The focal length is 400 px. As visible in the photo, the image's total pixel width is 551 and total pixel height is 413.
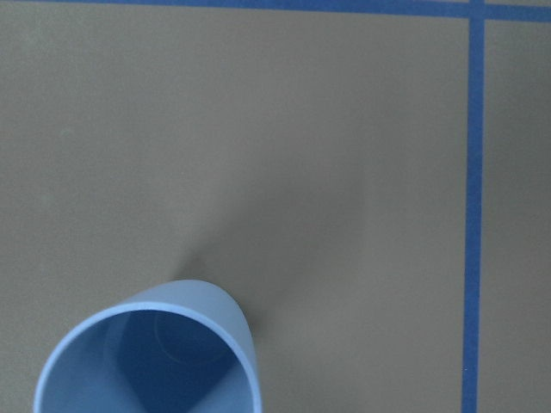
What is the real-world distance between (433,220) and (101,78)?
22.2 cm

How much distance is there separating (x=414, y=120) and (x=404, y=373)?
0.16 m

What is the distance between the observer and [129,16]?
243 millimetres

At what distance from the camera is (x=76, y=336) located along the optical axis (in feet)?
0.46

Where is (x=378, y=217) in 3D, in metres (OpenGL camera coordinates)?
(0.064, -0.005, -0.249)

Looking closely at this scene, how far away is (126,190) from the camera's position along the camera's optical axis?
24.3cm

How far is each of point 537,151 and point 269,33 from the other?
184 millimetres

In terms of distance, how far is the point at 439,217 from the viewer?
0.25m

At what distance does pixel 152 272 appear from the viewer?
0.24 meters

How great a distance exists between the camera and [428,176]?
0.25 m

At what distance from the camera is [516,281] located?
0.829 ft

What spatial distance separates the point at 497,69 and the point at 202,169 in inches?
7.68

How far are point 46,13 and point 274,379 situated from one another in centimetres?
26.3

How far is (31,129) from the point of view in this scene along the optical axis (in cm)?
24.1

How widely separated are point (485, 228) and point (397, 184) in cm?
6.2

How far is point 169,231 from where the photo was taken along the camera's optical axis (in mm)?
244

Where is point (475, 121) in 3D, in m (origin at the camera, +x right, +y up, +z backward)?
(0.125, 0.055, -0.251)

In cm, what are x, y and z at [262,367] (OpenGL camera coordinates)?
(-0.9, -9.8, -24.7)
